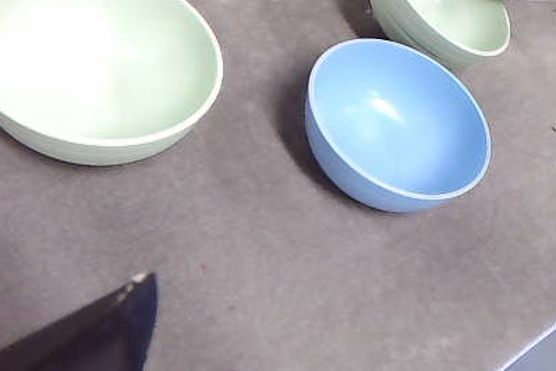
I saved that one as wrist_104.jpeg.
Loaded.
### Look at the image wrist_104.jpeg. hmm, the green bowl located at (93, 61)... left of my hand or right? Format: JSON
{"estimate": "left"}

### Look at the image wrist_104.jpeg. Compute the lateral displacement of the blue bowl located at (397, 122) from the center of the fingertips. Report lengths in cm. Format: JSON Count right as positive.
{"right_cm": 2.0}

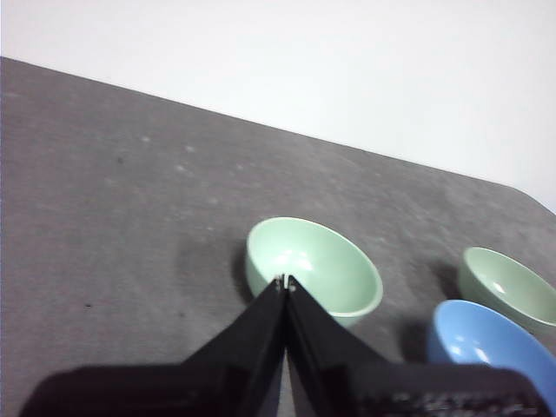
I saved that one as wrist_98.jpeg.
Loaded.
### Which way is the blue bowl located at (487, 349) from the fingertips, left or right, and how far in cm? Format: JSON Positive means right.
{"right_cm": 21.5}

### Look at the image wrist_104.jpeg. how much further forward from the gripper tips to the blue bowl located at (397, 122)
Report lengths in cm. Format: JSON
{"estimate_cm": 35.6}

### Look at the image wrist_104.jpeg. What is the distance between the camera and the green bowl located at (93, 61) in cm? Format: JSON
{"estimate_cm": 40.8}

